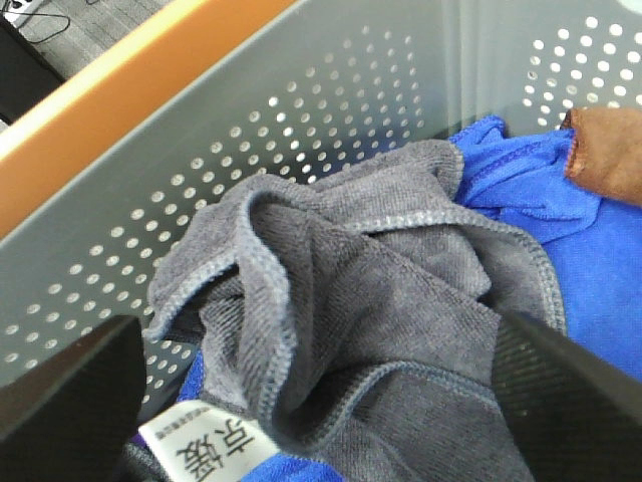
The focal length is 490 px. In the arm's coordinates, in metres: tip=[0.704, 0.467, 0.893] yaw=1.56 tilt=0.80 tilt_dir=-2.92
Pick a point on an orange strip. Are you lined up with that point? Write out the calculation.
Orange strip: at (131, 90)
Going straight down, the gripper lands at: (346, 368)
Gap right in the picture ~ -0.063 m
Gap up in the picture ~ 0.085 m
Picture right, in the arm's axes = (cos(yaw), sin(yaw)) = (cos(1.56), sin(1.56)) = (0.011, 1.000)
Picture up, in the arm's axes = (-sin(yaw), cos(yaw)) = (-1.000, 0.011)
Move = gap right * picture right + gap up * picture up = -0.063 * (0.011, 1.000) + 0.085 * (-1.000, 0.011) = (-0.086, -0.062) m
Target = tip + move = (0.704, 0.467) + (-0.086, -0.062) = (0.618, 0.405) m
Length of the move = sqrt((-0.086)**2 + (-0.062)**2) = 0.106 m
Lined up (within 0.02 m)? 0.106 >= 0.02, so no
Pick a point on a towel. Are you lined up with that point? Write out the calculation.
Towel: at (361, 302)
Going straight down, the gripper lands at: (346, 368)
Gap right in the picture ~ 0.006 m
Gap up in the picture ~ 0.020 m
Picture right, in the arm's axes = (cos(yaw), sin(yaw)) = (cos(1.56), sin(1.56)) = (0.011, 1.000)
Picture up, in the arm's axes = (-sin(yaw), cos(yaw)) = (-1.000, 0.011)
Move = gap right * picture right + gap up * picture up = 0.006 * (0.011, 1.000) + 0.020 * (-1.000, 0.011) = (-0.020, 0.006) m
Target = tip + move = (0.704, 0.467) + (-0.020, 0.006) = (0.684, 0.473) m
Length of the move = sqrt((-0.020)**2 + 0.006**2) = 0.021 m
Lined up (within 0.02 m)? 0.021 >= 0.02, so no
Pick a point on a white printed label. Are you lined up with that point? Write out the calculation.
White printed label: at (206, 453)
Going straight down, the gripper lands at: (346, 368)
Gap right in the picture ~ -0.032 m
Gap up in the picture ~ -0.023 m
Picture right, in the arm's axes = (cos(yaw), sin(yaw)) = (cos(1.56), sin(1.56)) = (0.011, 1.000)
Picture up, in the arm's axes = (-sin(yaw), cos(yaw)) = (-1.000, 0.011)
Move = gap right * picture right + gap up * picture up = -0.032 * (0.011, 1.000) + (-0.023) * (-1.000, 0.011) = (0.023, -0.032) m
Target = tip + move = (0.704, 0.467) + (0.023, -0.032) = (0.727, 0.435) m
Length of the move = sqrt(0.023**2 + (-0.032)**2) = 0.039 m
Lined up (within 0.02 m)? 0.039 >= 0.02, so no
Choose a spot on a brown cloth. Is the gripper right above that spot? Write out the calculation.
Brown cloth: at (607, 151)
Going straight down, the gripper lands at: (346, 368)
Gap right in the picture ~ 0.109 m
Gap up in the picture ~ 0.096 m
Picture right, in the arm's axes = (cos(yaw), sin(yaw)) = (cos(1.56), sin(1.56)) = (0.011, 1.000)
Picture up, in the arm's axes = (-sin(yaw), cos(yaw)) = (-1.000, 0.011)
Move = gap right * picture right + gap up * picture up = 0.109 * (0.011, 1.000) + 0.096 * (-1.000, 0.011) = (-0.095, 0.110) m
Target = tip + move = (0.704, 0.467) + (-0.095, 0.110) = (0.609, 0.577) m
Length of the move = sqrt((-0.095)**2 + 0.110**2) = 0.145 m
Lined up (within 0.02 m)? 0.145 >= 0.02, so no
